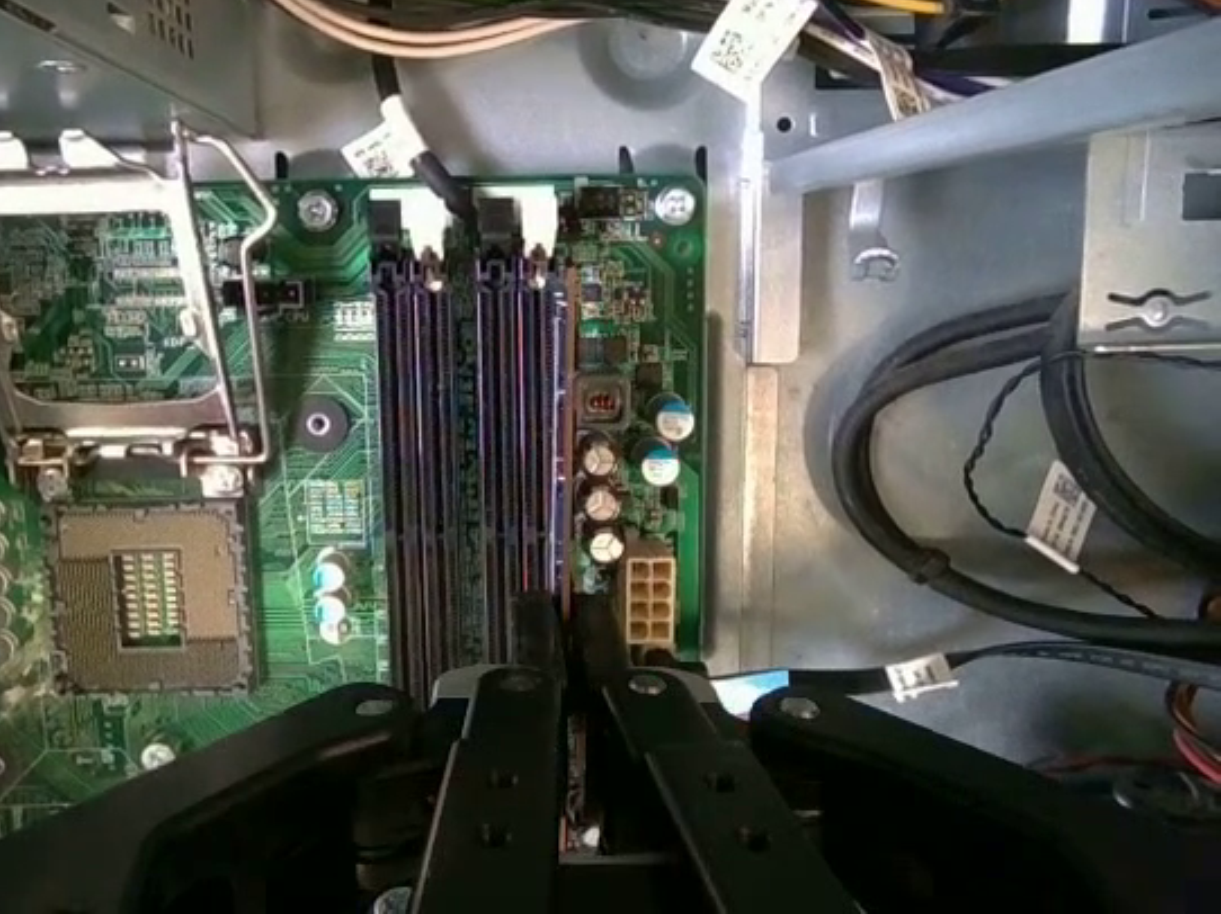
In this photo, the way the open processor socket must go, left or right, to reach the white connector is right.
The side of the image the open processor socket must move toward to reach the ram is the right.
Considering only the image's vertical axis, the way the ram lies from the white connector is up.
